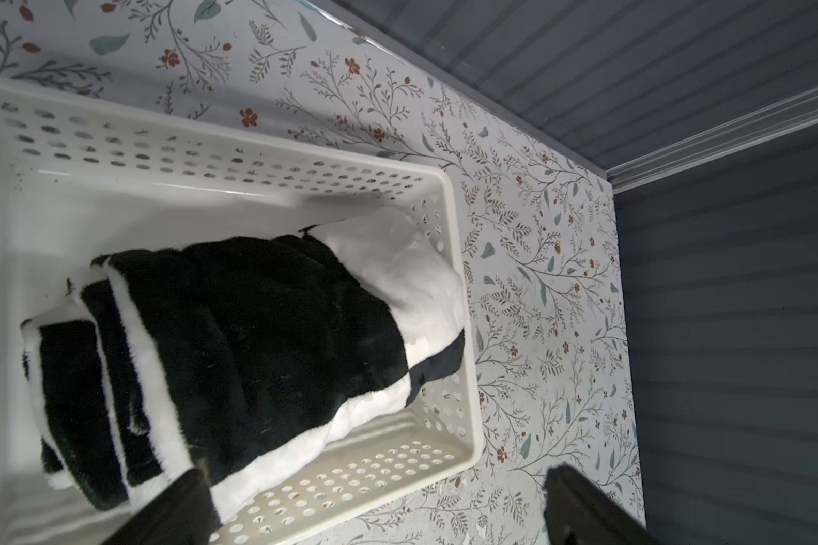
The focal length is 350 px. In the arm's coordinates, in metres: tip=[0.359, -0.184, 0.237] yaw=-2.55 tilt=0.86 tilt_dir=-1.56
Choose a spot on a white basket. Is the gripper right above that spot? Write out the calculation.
White basket: at (40, 178)
Where the gripper would land: (262, 426)
Gap right in the picture ≈ -0.131 m
Gap up in the picture ≈ 0.147 m
Picture right, in the arm's axes = (cos(yaw), sin(yaw)) = (cos(-2.55), sin(-2.55)) = (-0.830, -0.558)
Picture up, in the arm's axes = (-sin(yaw), cos(yaw)) = (0.558, -0.830)
Move = gap right × picture right + gap up × picture up = -0.131 × (-0.830, -0.558) + 0.147 × (0.558, -0.830) = (0.191, -0.049) m
Goal = tip + move = (0.359, -0.184) + (0.191, -0.049) = (0.550, -0.233) m
Length of the move = √(0.191² + (-0.049)²) = 0.197 m
Lined up (within 0.02 m)? 0.197 ≥ 0.02, so no
